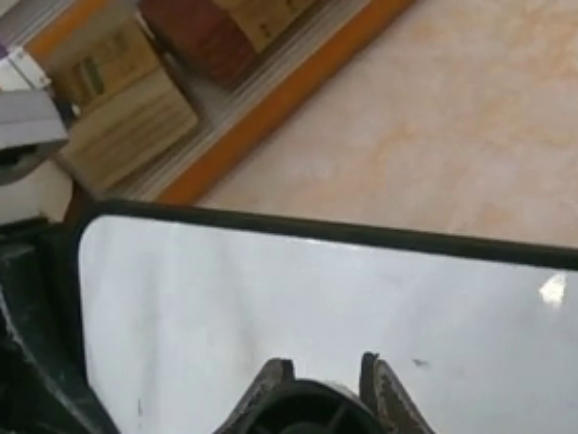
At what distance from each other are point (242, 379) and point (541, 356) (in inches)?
4.54

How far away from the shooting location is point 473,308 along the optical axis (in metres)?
0.25

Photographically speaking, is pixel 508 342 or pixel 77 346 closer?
pixel 508 342

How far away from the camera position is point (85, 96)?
0.64 meters

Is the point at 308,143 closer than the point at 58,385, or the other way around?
the point at 58,385

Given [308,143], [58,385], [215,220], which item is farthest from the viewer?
[308,143]

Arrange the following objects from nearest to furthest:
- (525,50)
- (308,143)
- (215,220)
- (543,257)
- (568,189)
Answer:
(543,257), (215,220), (568,189), (525,50), (308,143)

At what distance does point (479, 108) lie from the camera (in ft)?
1.84

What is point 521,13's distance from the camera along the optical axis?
23.49 inches

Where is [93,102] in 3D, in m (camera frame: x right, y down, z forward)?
(-0.147, -0.086, 0.636)

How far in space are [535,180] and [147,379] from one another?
0.30m

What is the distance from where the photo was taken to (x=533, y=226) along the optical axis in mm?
488

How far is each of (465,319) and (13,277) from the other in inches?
7.03

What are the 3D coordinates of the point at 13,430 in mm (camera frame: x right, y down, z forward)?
(-113, 88, 336)

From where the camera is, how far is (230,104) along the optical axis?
25.93 inches

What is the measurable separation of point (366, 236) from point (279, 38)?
16.78 inches

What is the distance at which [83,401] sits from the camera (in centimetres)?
32.6

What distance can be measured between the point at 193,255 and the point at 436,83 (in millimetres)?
337

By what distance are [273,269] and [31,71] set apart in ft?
0.44

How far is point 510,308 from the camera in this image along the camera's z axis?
0.799 feet

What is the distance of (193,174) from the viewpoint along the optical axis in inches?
24.49

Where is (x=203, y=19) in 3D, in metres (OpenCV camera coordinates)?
(-0.064, -0.150, 0.635)
